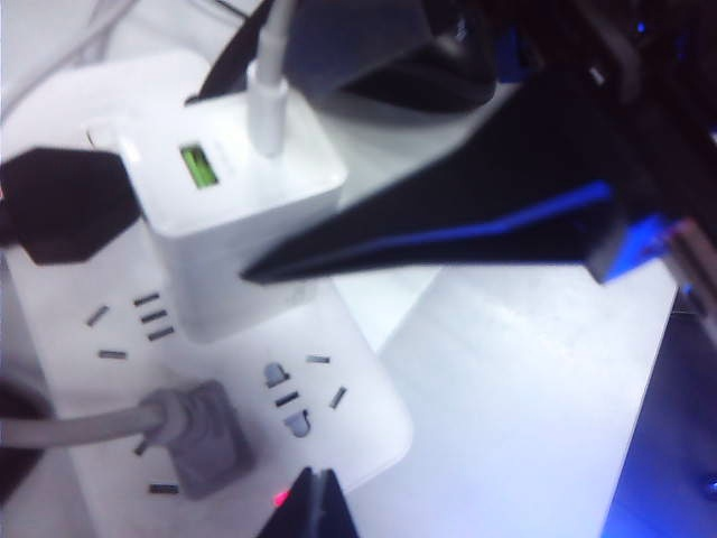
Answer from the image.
<question>Say the depth of pixel (402,304).</question>
<answer>21.1 cm</answer>
<question>Quick one: depth of pixel (164,22)?</question>
<answer>25.4 cm</answer>
<question>Do you think pixel (564,453) or pixel (130,308) is closer to the camera?</question>
<answer>pixel (130,308)</answer>
<question>What's the camera depth reading for pixel (523,318)?</question>
<answer>28.6 cm</answer>
<question>Pixel (595,318) to pixel (402,304), how far?</question>
<answer>14.7 cm</answer>
<question>Pixel (595,318) — depth?</question>
<answer>29.7 cm</answer>
<question>Taking depth into account, what's the distance between pixel (164,22) and pixel (210,85)?</question>
<answer>15.3 cm</answer>
